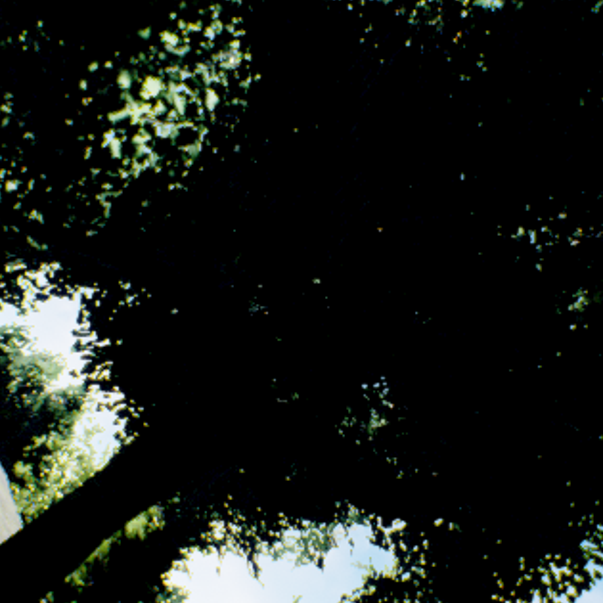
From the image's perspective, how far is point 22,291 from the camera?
30.2 m

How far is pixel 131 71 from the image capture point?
39.1 ft

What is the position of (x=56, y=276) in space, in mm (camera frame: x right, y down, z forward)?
(-7735, -753, 20322)

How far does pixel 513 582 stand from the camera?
62.1 ft

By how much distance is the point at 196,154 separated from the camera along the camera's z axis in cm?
1791

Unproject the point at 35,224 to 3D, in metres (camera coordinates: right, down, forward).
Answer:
(-5.40, -1.55, 13.14)

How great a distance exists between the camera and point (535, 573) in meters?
18.2

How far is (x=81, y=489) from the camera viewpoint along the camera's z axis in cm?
1477

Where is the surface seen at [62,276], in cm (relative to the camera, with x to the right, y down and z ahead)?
(-839, -84, 2257)

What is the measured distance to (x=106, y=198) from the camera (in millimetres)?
14698

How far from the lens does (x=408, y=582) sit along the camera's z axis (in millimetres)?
21817

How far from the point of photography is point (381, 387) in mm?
23444
